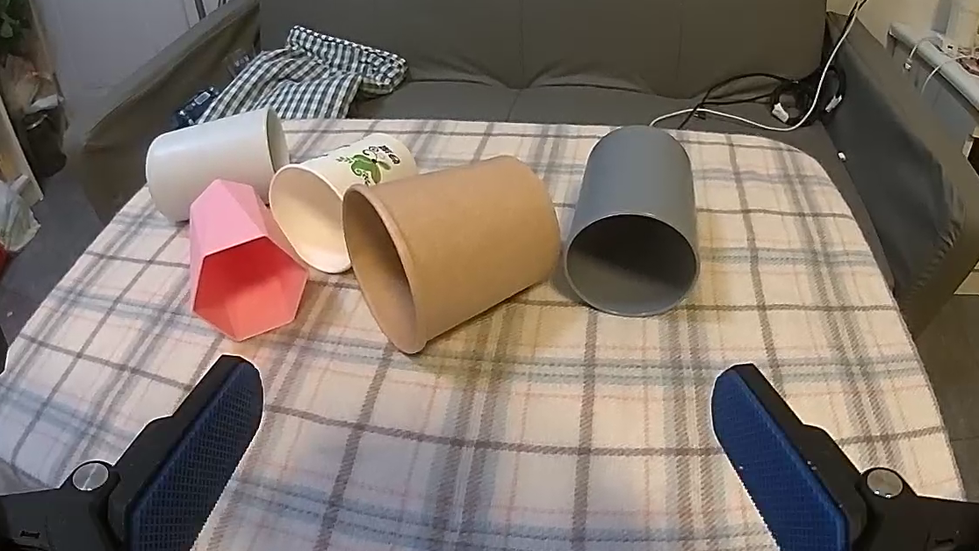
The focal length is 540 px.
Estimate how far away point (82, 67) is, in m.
1.45
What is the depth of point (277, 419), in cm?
24.0
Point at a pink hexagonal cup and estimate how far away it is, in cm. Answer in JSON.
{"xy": [248, 276], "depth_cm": 30.1}
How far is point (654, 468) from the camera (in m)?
0.21
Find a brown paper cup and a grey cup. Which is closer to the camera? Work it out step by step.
Brown paper cup: at (443, 244), depth ~ 23.9 cm
Grey cup: at (629, 252), depth ~ 32.3 cm
Depths: 23.9 < 32.3
Answer: brown paper cup
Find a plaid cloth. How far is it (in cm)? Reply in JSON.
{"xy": [331, 61], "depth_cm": 102.1}
